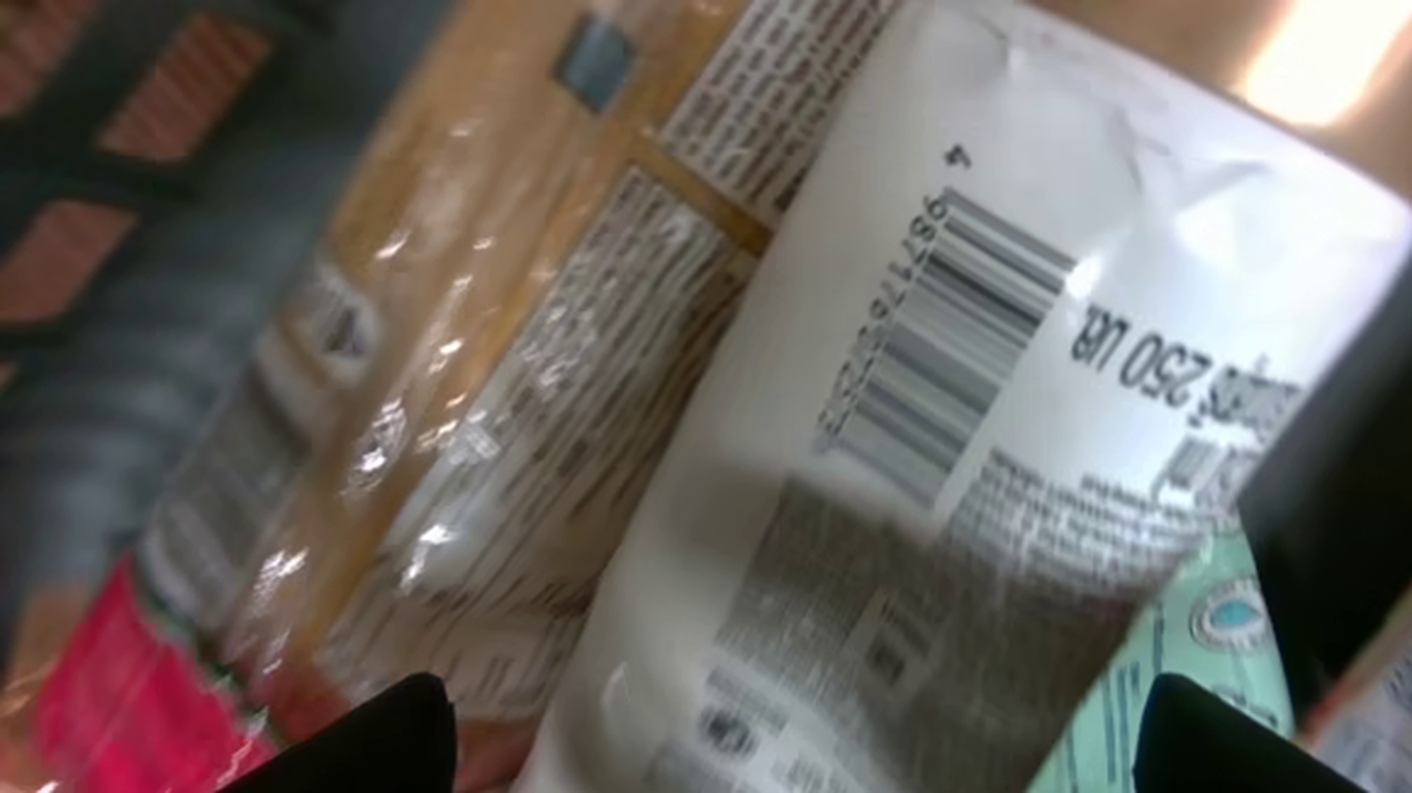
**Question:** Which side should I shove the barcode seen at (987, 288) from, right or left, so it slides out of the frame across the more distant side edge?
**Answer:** right

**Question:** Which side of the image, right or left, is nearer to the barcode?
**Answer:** right

